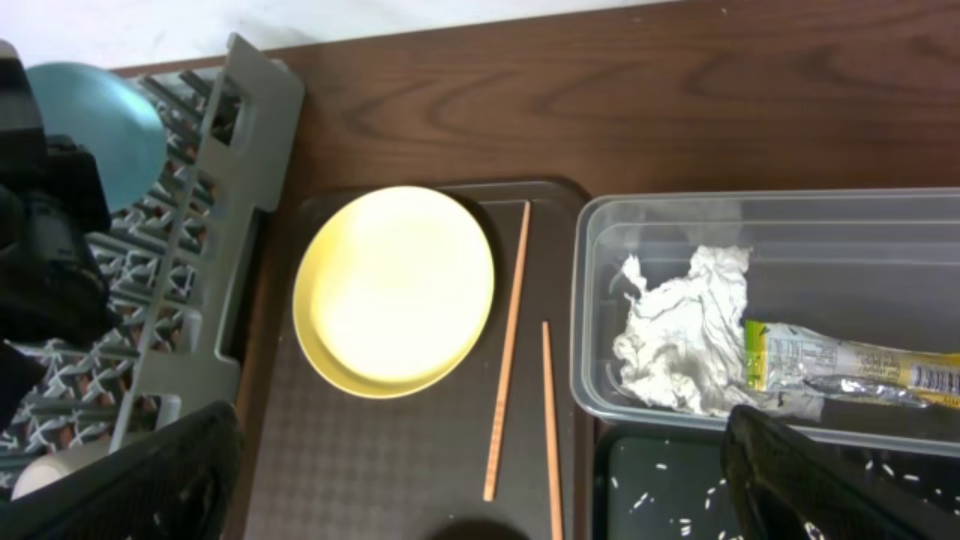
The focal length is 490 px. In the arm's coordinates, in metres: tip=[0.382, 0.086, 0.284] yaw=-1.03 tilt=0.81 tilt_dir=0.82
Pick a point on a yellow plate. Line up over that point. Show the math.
Yellow plate: at (395, 275)
Going straight down, the gripper lands at: (586, 441)
Offset right in the image: about -0.159 m
Offset up in the image: about 0.140 m
Image right, in the arm's axes = (cos(yaw), sin(yaw)) = (cos(-1.03), sin(-1.03)) = (0.515, -0.857)
Image up, in the arm's axes = (-sin(yaw), cos(yaw)) = (0.857, 0.515)
Move = offset right * image right + offset up * image up = -0.159 * (0.515, -0.857) + 0.140 * (0.857, 0.515) = (0.038, 0.208) m
Target = tip + move = (0.382, 0.086) + (0.038, 0.208) = (0.420, 0.294) m
Distance to move = sqrt(0.038^2 + 0.208^2) = 0.211 m
Lined up before moving (within 0.02 m)? 0.211 >= 0.02, so no
